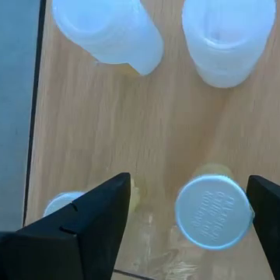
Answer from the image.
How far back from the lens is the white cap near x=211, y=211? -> The camera is 8.9 centimeters from the white cap near x=211, y=211.
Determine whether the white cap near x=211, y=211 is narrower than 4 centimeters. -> yes
